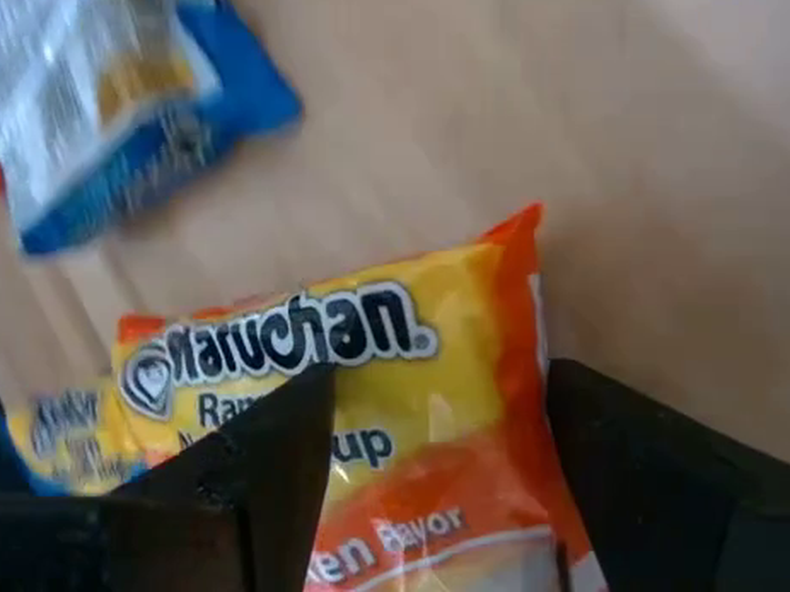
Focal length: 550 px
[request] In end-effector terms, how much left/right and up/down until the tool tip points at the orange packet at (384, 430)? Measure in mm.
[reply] Left 11 millimeters and down 9 millimeters
